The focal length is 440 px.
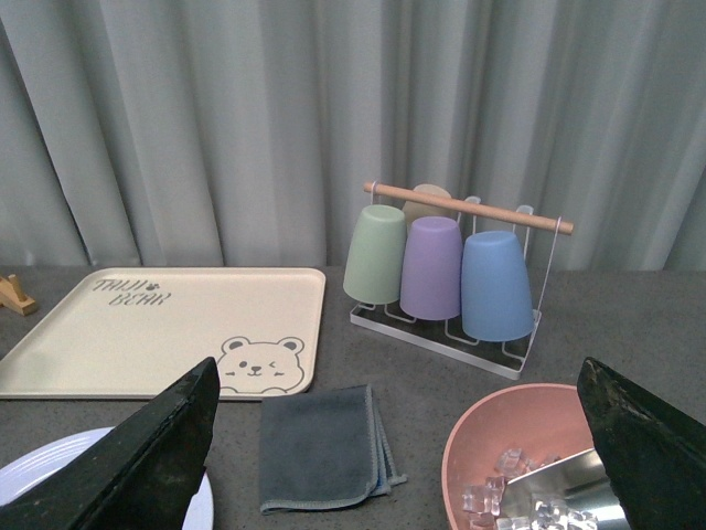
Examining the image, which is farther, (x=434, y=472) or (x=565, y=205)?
(x=565, y=205)

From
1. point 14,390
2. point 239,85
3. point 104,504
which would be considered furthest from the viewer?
point 239,85

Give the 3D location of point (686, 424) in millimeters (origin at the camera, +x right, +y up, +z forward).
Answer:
(58, -27, 76)

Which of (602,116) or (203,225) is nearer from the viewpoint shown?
(602,116)

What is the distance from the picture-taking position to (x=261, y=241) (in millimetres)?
731

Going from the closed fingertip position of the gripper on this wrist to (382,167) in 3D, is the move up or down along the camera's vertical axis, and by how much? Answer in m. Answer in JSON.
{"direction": "up", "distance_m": 0.178}

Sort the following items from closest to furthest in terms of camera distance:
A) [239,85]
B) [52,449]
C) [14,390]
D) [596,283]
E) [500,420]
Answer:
[500,420]
[52,449]
[14,390]
[239,85]
[596,283]

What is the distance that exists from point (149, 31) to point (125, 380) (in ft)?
1.430

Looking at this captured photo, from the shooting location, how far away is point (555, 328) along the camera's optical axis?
601 millimetres

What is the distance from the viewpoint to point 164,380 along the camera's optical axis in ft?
1.703

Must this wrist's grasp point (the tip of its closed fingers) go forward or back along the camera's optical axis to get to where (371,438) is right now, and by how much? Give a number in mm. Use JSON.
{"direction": "forward", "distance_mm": 335}

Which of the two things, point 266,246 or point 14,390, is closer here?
point 14,390

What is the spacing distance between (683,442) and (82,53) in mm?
751

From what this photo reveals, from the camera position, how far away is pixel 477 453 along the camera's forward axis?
14.60 inches

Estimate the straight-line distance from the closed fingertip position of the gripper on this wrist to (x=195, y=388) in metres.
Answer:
0.041

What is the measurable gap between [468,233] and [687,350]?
1.069 feet

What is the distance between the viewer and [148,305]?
652 mm

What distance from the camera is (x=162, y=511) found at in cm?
7.7

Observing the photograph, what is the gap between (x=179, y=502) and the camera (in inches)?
3.24

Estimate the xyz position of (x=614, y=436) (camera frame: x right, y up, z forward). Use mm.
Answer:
(52, -33, 87)

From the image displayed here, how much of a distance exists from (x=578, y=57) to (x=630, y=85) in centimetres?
7.9

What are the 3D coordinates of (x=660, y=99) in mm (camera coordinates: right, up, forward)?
(440, 245, 624)

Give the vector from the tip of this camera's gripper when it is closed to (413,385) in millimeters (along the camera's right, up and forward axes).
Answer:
(61, -112, 410)

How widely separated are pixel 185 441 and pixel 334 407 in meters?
0.398

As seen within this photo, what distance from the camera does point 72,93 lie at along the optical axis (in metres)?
0.598

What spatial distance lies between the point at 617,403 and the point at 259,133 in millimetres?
616

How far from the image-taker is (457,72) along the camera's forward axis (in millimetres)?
599
